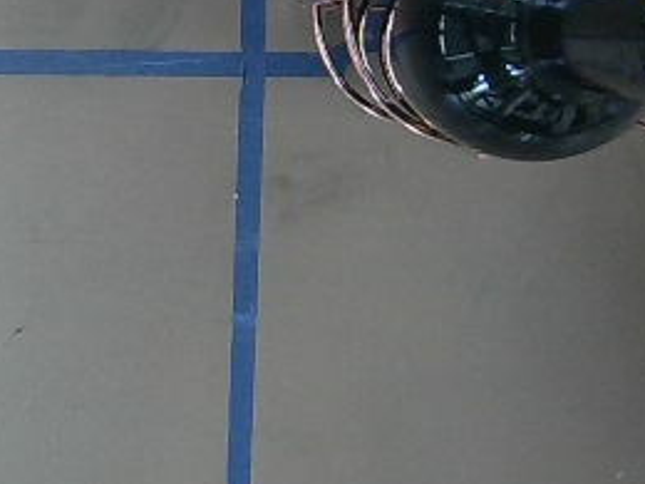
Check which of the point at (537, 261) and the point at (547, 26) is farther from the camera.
The point at (537, 261) is further.
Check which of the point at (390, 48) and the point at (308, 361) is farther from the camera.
The point at (308, 361) is further.
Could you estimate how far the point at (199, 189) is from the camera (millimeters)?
Looks like 457 mm.
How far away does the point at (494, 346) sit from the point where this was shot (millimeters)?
488 mm.
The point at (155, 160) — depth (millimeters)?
452 mm from the camera.
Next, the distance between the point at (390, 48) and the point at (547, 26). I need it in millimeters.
The distance is about 59 mm.
